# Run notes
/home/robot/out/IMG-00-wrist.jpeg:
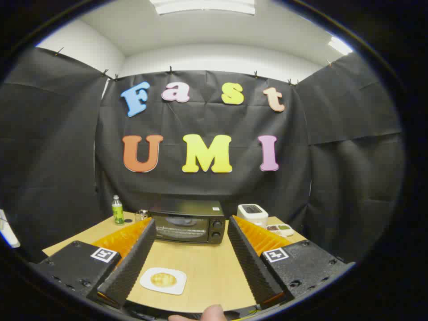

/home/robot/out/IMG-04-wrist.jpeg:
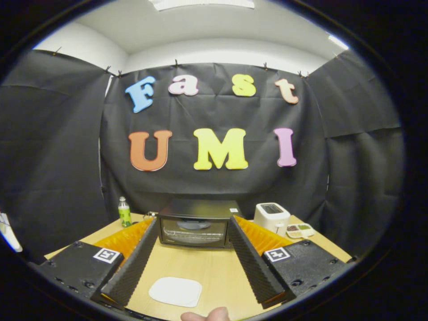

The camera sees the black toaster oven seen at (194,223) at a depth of 472 millimeters.
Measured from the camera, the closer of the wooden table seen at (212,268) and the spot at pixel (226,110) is the wooden table seen at (212,268).
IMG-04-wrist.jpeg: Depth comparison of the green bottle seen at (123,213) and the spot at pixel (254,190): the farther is the spot at pixel (254,190).
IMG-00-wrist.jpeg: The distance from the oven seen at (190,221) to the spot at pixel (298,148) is 1050 millimeters.
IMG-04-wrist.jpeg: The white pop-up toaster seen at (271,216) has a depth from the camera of 516 millimeters.
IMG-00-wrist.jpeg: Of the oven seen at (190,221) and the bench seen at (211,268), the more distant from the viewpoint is the oven.
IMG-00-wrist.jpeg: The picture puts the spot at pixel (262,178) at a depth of 1026 millimeters.
